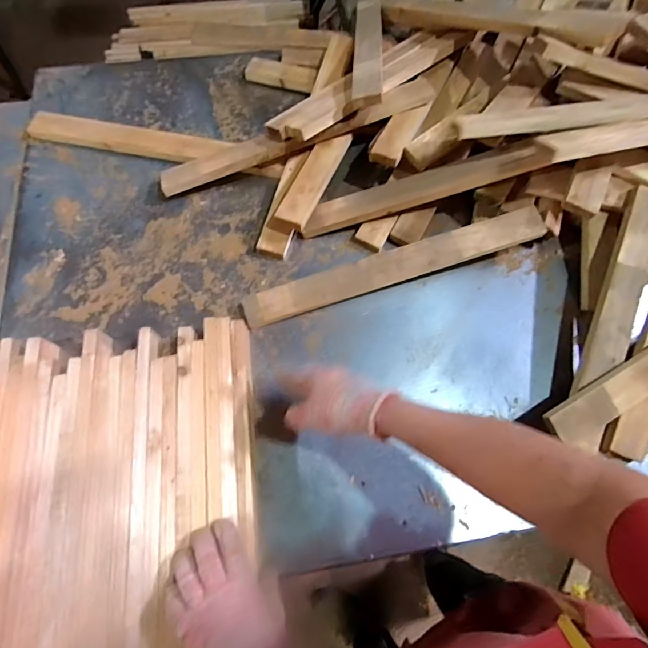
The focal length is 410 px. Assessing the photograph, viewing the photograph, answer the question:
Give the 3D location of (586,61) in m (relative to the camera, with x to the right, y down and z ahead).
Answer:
(0.394, -0.395, 0.612)

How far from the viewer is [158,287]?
0.687 metres

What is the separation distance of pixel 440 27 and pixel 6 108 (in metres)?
0.905

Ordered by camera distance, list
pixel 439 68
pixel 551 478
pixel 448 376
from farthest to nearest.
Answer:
pixel 439 68, pixel 448 376, pixel 551 478

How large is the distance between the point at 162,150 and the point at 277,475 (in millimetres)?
628

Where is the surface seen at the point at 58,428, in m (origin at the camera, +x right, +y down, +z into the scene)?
(-0.358, 0.141, 0.548)

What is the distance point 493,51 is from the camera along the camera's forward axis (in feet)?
2.666

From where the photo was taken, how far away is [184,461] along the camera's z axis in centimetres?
53.9

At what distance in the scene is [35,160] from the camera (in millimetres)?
777

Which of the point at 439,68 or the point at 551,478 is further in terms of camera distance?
the point at 439,68

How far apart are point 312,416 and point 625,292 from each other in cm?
54.2

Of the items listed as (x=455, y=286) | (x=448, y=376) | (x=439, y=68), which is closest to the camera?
(x=448, y=376)

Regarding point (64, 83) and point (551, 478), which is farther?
point (64, 83)

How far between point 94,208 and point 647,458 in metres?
1.003

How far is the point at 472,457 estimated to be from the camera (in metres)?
0.391

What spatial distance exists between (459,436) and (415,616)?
1063 millimetres

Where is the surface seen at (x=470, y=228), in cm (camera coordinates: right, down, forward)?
(24.0, -15.6, 66.7)

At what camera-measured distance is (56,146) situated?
784 mm

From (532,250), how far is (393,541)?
557 mm

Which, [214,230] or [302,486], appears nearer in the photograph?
[302,486]

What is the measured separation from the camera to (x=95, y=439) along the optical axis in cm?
54.5

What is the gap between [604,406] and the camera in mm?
579

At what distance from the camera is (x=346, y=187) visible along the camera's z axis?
0.780m
